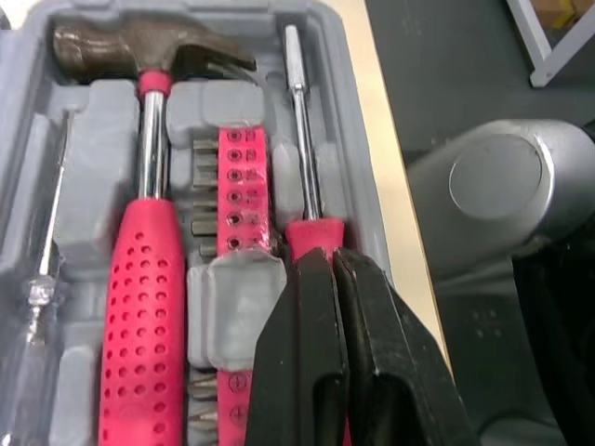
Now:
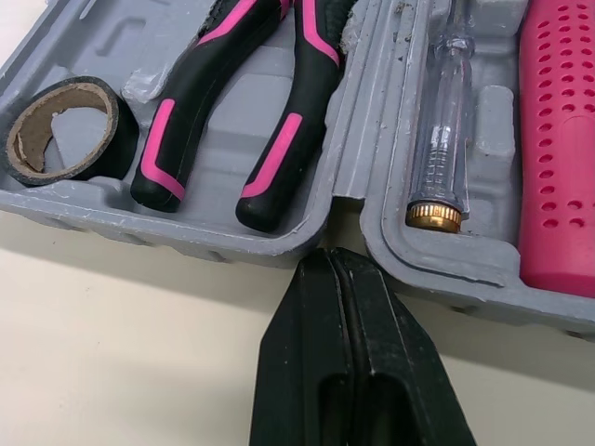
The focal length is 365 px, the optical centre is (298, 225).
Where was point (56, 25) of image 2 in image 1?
out of view
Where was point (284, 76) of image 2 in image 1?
out of view
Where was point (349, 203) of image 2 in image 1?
out of view
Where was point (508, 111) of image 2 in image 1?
[86, 380]
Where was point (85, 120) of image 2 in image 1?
out of view
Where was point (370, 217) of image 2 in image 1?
out of view
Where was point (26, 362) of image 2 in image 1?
out of view
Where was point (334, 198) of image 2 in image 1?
out of view
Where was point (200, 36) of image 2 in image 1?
out of view
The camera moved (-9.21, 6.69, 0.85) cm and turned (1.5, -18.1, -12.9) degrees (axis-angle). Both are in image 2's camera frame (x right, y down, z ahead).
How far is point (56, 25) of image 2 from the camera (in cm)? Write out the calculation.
Match in image 1: out of view, so can't triangulate
Estimated depth ≈ 13.5 cm
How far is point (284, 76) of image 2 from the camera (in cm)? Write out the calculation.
Match in image 1: out of view, so can't triangulate
Estimated depth ≈ 11.9 cm
